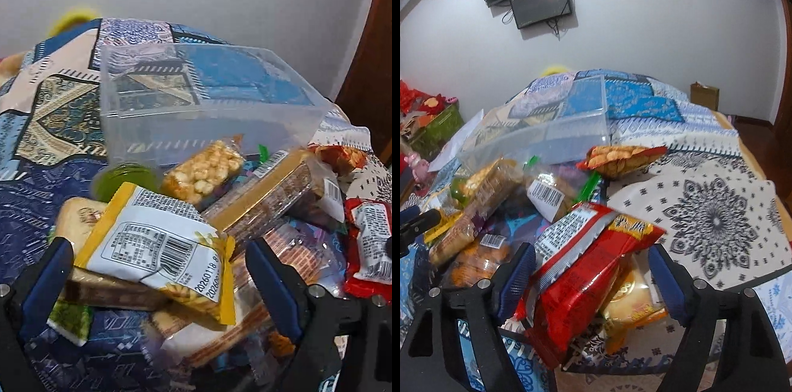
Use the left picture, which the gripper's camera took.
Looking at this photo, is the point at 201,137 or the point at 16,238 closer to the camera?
the point at 16,238

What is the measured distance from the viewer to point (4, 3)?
64.5 centimetres

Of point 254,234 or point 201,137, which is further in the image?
point 201,137

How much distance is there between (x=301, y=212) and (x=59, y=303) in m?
0.206

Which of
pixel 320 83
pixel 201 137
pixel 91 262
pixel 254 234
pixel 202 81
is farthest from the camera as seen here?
pixel 320 83

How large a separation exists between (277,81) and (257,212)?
258mm

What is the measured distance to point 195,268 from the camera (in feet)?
0.368

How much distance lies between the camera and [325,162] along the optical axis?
246mm

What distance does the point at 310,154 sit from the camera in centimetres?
17.5

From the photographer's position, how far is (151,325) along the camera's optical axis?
4.91 inches

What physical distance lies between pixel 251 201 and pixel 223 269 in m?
0.058

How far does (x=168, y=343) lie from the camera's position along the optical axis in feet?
0.368

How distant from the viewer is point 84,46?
14.57 inches

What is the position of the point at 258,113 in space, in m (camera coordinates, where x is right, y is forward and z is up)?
(0.061, 0.217, 0.076)

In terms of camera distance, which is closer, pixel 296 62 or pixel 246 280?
pixel 246 280

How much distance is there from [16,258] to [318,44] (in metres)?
2.113

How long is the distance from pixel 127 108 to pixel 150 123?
12.8 centimetres

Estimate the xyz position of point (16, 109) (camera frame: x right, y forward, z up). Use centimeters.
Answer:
(-24.3, 25.3, 11.6)

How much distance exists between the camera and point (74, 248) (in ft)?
0.373

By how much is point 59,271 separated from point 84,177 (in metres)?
0.146

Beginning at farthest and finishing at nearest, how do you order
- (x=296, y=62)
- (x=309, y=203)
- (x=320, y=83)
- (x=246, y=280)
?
(x=320, y=83) → (x=296, y=62) → (x=309, y=203) → (x=246, y=280)

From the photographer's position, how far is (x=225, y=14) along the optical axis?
1.153 meters

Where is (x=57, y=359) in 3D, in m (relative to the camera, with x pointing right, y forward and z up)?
(-0.080, 0.109, -0.106)
